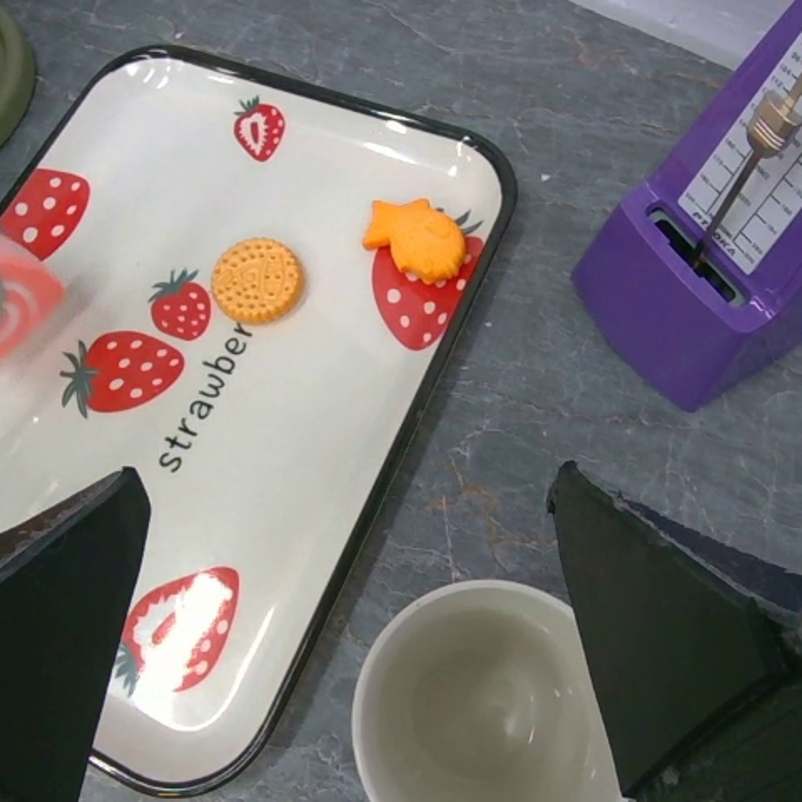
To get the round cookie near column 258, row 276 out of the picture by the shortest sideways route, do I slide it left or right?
left
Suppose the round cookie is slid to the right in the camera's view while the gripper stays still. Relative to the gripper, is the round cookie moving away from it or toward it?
toward it
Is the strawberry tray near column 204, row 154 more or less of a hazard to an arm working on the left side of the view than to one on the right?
more
